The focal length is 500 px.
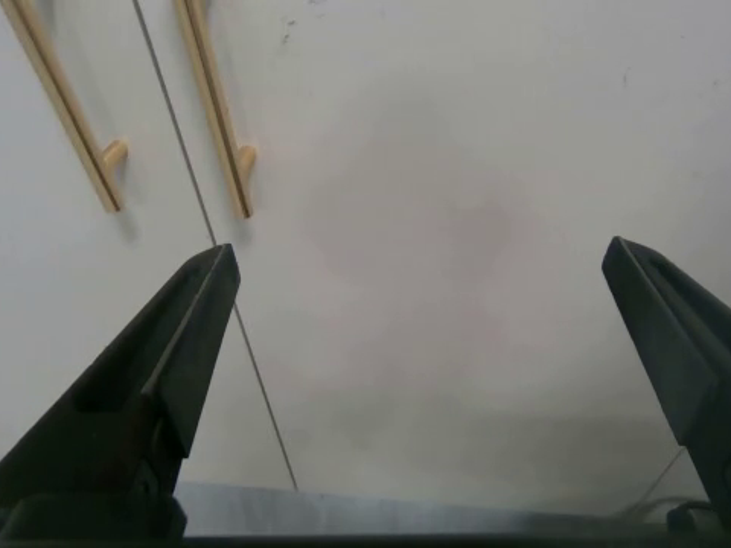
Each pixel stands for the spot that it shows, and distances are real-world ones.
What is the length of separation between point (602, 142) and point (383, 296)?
17.1cm

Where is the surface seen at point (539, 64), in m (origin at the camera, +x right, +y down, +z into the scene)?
(0.082, -0.098, 0.226)

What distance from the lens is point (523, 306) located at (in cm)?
34.3

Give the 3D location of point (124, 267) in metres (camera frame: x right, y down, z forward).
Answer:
(-0.170, -0.005, 0.356)

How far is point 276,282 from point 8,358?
0.292 metres

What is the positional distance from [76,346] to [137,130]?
0.247 metres

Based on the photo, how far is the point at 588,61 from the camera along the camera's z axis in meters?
0.222

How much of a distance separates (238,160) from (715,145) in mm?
247

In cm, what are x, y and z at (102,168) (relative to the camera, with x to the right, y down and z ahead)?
(-14.4, -5.8, 27.7)

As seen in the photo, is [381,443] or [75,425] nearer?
[75,425]

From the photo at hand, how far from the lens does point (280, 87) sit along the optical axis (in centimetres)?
24.9

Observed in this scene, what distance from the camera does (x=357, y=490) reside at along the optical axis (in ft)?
2.044

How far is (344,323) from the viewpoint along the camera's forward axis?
377 millimetres

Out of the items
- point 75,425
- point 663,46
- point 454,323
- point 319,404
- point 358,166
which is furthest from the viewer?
point 319,404

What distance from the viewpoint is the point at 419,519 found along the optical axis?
70.6cm

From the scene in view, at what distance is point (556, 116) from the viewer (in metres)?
0.243

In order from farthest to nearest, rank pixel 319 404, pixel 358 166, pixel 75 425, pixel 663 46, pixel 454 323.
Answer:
1. pixel 319 404
2. pixel 454 323
3. pixel 358 166
4. pixel 663 46
5. pixel 75 425

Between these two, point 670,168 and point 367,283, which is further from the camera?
point 367,283

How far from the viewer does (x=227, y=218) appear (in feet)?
1.029

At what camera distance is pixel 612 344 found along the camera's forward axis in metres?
0.362

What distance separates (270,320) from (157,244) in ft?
0.323

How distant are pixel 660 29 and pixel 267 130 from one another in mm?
193

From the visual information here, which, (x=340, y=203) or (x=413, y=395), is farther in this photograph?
(x=413, y=395)
